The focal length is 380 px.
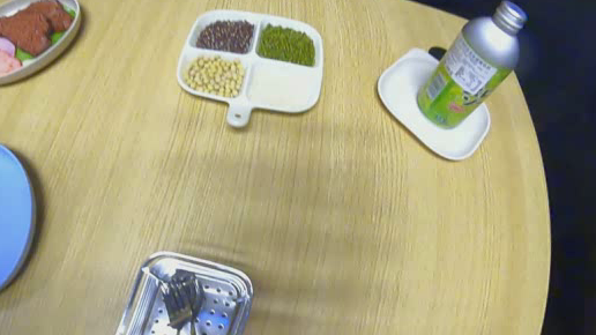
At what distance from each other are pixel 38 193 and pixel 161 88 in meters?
0.189

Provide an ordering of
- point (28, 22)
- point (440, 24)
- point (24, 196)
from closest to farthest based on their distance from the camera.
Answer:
point (24, 196)
point (28, 22)
point (440, 24)

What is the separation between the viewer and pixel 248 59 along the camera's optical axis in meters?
0.407

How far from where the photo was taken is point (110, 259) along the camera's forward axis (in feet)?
0.984

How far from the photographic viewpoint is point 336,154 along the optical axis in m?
0.387

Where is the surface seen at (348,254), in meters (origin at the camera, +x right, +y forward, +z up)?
(0.050, 0.342, -0.088)

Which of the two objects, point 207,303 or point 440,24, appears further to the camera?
point 440,24

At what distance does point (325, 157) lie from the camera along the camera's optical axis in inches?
15.08

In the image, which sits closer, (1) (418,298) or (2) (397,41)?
(1) (418,298)

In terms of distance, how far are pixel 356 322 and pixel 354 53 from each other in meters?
0.346

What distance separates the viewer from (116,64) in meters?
0.402

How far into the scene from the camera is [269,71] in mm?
404

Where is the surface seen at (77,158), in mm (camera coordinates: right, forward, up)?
(-221, 339, 15)

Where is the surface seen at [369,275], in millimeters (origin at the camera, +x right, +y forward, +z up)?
(71, 336, -108)

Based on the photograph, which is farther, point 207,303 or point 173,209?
point 173,209

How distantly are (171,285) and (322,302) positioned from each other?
135 mm

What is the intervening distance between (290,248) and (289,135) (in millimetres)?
131

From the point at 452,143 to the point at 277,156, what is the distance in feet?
0.683

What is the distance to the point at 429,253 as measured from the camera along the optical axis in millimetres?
357

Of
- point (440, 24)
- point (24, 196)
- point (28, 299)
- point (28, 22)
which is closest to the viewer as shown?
point (28, 299)

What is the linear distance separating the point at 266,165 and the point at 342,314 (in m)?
0.175

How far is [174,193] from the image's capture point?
34.0cm

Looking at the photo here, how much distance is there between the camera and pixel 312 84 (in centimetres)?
40.5
